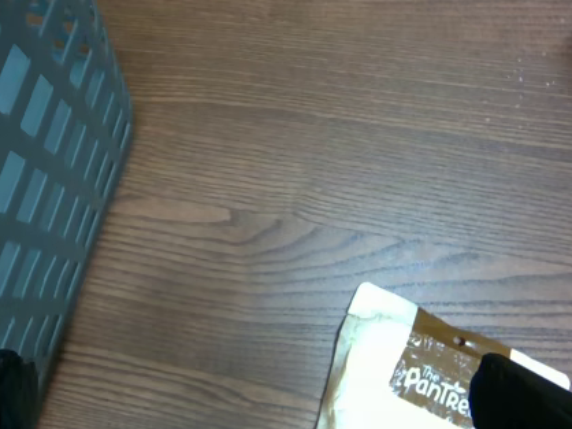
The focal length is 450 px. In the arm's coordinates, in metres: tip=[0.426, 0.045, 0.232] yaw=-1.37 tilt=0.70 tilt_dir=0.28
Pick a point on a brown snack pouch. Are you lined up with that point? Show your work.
Brown snack pouch: pixel (396, 420)
Where the gripper would land if it went straight down: (259, 345)
Gap right in the picture: about 0.094 m
Gap up in the picture: about -0.049 m
Picture right, in the arm's axes = (cos(yaw), sin(yaw)) = (cos(-1.37), sin(-1.37)) = (0.199, -0.980)
Picture up, in the arm's axes = (-sin(yaw), cos(yaw)) = (0.980, 0.199)
Move = gap right * picture right + gap up * picture up = 0.094 * (0.199, -0.980) + (-0.049) * (0.980, 0.199) = (-0.029, -0.102) m
New position = tip + move = (0.426, 0.045) + (-0.029, -0.102) = (0.397, -0.057) m
Distance to move = sqrt((-0.029)^2 + (-0.102)^2) = 0.106 m
Lined up (within 0.02 m)? 0.106 >= 0.02, so no
